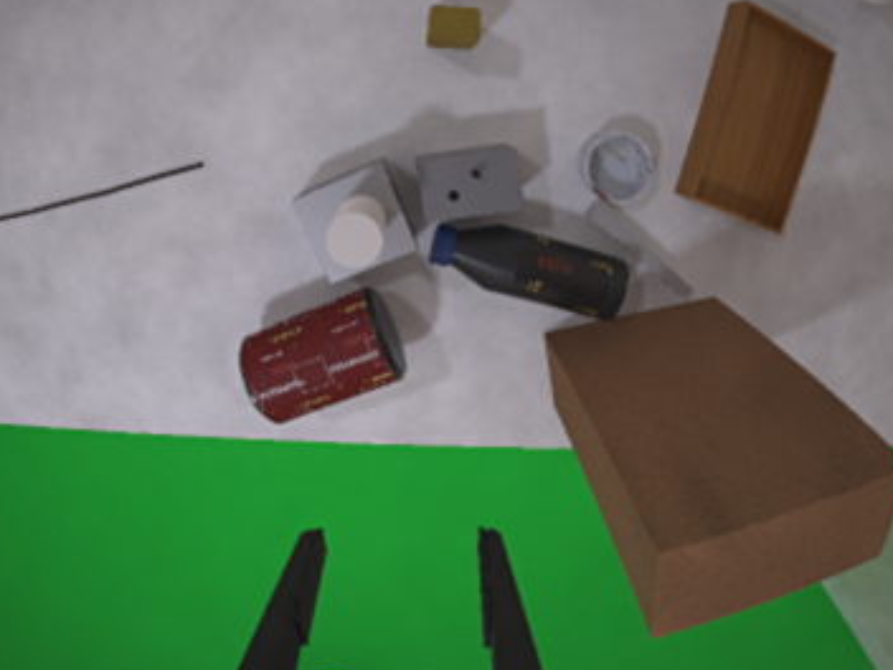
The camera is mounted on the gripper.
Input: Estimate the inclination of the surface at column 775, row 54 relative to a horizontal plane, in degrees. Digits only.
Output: 0
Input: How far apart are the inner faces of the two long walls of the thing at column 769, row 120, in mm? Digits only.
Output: 88
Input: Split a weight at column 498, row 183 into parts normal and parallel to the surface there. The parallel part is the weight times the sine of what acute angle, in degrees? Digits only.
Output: 0
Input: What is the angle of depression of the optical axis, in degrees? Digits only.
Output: 66
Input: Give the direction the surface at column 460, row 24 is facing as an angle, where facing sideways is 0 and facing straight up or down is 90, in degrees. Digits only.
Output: 90
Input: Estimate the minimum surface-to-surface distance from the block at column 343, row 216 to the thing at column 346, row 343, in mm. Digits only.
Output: 13
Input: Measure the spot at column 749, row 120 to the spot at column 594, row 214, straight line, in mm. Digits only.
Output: 161
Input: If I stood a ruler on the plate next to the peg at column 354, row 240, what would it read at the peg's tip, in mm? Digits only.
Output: 62
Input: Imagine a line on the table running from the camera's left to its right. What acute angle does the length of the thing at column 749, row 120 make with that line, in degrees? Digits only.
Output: 76
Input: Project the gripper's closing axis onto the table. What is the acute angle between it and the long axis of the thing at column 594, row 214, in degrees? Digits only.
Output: 37
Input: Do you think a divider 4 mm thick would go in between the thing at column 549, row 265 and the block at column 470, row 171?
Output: Yep
